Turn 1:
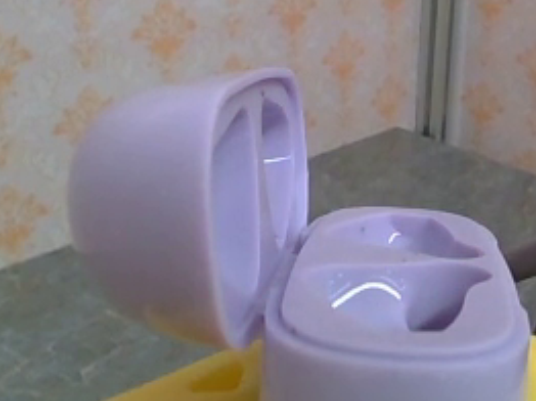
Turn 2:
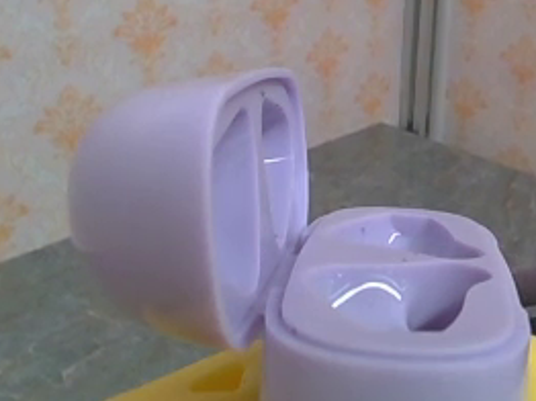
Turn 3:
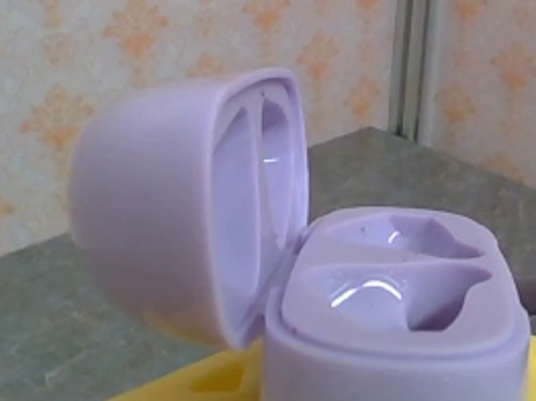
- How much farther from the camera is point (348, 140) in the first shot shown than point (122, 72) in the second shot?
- 20.0 cm
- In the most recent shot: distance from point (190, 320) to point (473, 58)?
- 83.4 cm
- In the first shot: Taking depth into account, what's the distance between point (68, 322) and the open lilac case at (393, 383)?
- 55.0 cm
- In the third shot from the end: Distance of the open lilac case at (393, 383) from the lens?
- 5.4 cm
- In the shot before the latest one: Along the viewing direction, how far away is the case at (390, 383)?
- 5.9 cm
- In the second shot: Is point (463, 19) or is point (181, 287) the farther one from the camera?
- Point (463, 19)
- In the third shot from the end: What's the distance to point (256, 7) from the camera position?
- 72.5 cm
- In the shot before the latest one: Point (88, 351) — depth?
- 55.1 cm
